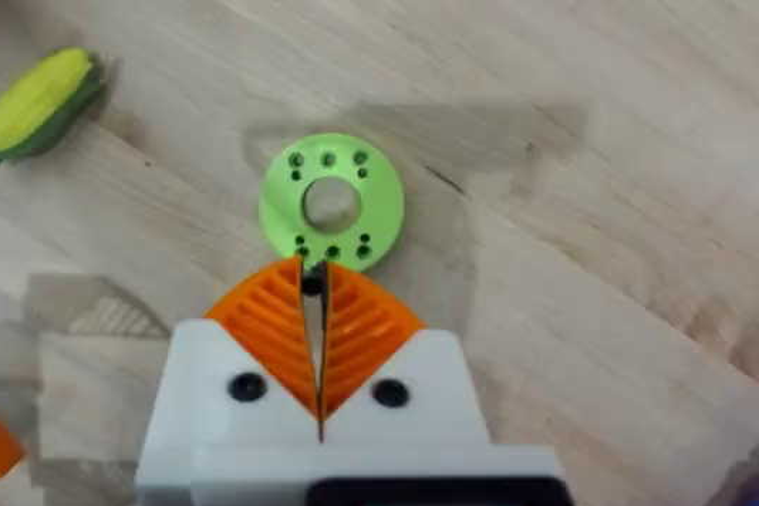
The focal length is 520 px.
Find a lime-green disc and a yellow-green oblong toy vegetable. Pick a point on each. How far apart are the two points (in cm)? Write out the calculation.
Lime-green disc: at (330, 155), depth ≈ 31.8 cm
Yellow-green oblong toy vegetable: at (30, 118), depth ≈ 31.1 cm
Offset across the image ≈ 18.1 cm
Depth offset = 31.8 − 31.1 = 0.7 cm
Straight-line distance = √(offset across the image² + depth offset²) = √(18.1² + 0.7²) = 18.1 cm
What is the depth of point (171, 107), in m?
0.334
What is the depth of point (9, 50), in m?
0.335
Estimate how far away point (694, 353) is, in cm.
33.9
